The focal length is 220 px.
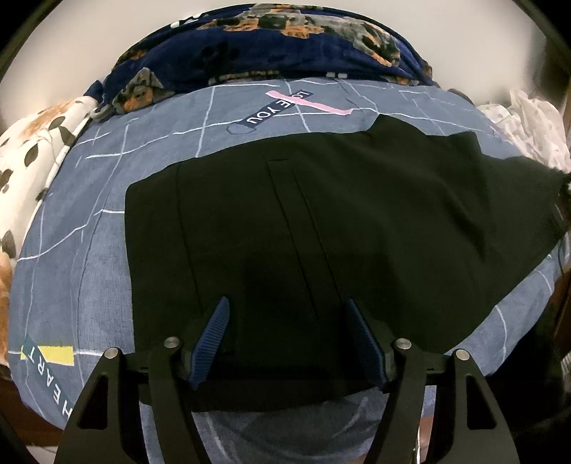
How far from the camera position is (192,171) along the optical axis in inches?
5.55

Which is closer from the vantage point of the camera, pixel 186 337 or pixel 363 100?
pixel 186 337

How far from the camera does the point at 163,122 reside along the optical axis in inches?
9.47

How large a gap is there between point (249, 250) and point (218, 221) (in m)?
0.03

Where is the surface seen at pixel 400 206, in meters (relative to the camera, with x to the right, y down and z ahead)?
(0.083, -0.025, 0.144)

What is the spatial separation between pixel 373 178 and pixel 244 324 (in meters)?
0.14

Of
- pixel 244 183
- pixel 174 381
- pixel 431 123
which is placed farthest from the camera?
pixel 431 123

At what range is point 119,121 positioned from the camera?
0.27 meters

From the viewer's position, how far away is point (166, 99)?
0.29m

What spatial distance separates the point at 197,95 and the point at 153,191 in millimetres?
251

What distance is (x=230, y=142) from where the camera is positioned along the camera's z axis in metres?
0.21

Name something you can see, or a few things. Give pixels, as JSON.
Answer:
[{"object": "navy dog-print blanket", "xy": [271, 46]}, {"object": "blue-grey bedsheet", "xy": [78, 257]}, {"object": "white floral cloth", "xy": [32, 150]}]

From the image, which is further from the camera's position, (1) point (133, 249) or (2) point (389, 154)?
(2) point (389, 154)

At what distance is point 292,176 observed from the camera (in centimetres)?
14.4

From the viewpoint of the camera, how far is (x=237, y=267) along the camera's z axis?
116mm

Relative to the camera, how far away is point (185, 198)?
13.1 cm

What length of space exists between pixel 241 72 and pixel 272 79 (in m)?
0.06

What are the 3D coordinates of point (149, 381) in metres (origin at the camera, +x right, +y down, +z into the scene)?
(-0.044, 0.045, 0.049)
